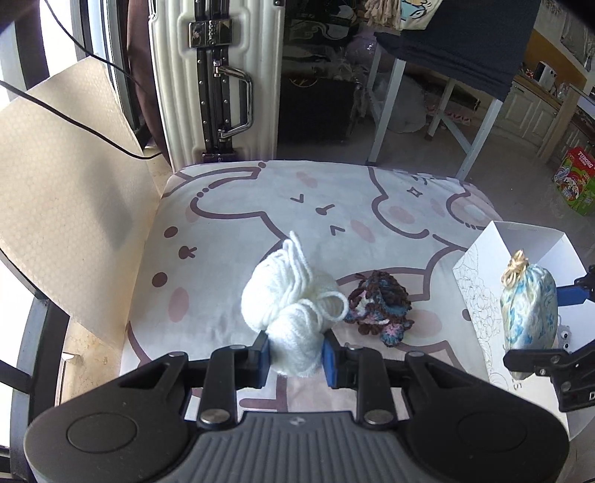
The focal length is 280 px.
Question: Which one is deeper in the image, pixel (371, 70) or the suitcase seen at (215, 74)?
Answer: Pixel (371, 70)

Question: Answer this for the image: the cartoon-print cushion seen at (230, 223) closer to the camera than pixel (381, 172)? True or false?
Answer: True

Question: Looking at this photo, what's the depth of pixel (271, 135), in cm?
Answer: 49.5 cm

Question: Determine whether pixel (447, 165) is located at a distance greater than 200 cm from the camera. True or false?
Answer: False

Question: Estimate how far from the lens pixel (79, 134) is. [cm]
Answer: 22.6 cm

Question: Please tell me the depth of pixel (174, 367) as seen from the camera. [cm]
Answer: 8.3 cm

